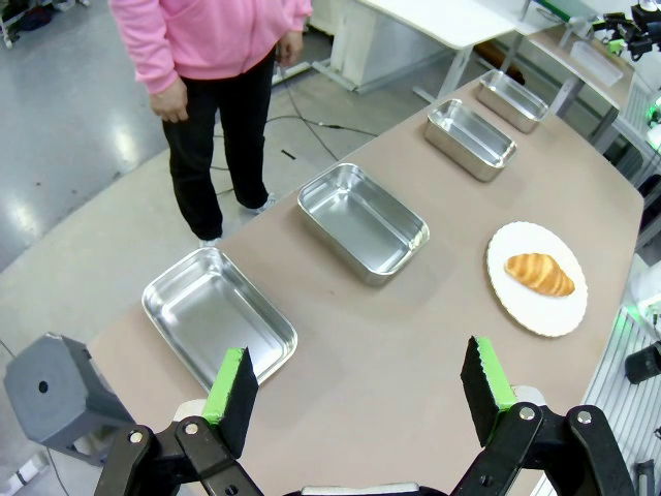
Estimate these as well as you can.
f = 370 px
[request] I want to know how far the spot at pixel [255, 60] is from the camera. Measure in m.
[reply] 0.83 meters
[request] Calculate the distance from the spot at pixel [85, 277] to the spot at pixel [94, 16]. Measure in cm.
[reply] 289 centimeters
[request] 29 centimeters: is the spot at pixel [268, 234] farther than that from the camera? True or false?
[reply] true
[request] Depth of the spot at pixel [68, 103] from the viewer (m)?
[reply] 1.91 meters
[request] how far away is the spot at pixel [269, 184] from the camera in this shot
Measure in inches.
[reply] 70 inches
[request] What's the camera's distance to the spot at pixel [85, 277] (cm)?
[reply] 140 centimeters
